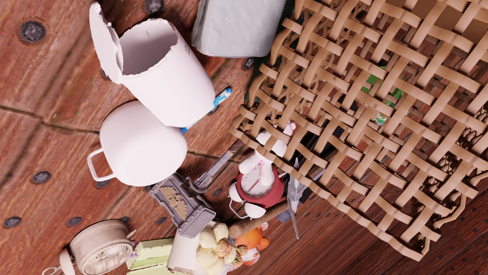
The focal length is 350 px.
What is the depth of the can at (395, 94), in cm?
70.2
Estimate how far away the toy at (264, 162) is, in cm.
62.5
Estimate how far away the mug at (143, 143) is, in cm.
42.8
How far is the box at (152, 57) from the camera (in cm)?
34.9
